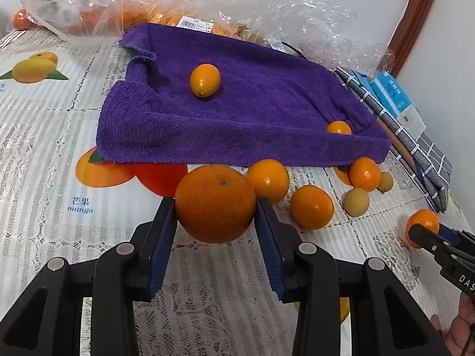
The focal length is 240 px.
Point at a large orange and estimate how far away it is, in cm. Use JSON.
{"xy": [214, 200], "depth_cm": 10.5}
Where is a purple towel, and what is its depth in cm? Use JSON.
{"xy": [274, 106], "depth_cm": 28.3}
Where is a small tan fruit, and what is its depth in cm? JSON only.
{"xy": [355, 200], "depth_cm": 18.7}
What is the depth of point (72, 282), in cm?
6.1
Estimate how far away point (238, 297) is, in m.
0.117
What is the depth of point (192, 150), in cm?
17.2
